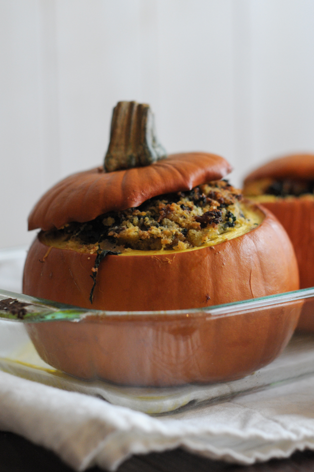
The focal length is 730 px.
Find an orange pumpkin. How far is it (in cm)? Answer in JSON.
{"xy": [158, 282], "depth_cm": 42.6}
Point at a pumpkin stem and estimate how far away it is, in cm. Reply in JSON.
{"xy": [132, 138], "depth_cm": 49.7}
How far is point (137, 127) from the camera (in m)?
0.50
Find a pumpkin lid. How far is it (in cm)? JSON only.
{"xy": [122, 180], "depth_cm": 45.1}
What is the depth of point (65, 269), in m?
0.45
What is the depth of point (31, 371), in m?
0.45
